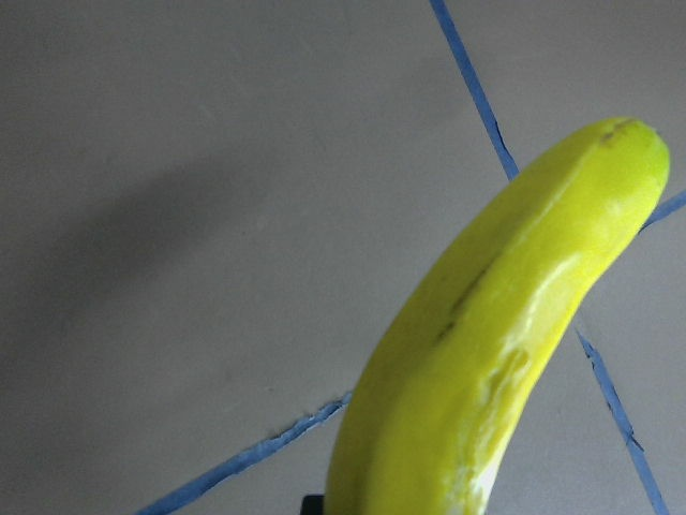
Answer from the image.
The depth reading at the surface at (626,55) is 36.9 cm.
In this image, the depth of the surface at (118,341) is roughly 26.1 cm.
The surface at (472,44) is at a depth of 33.2 cm.
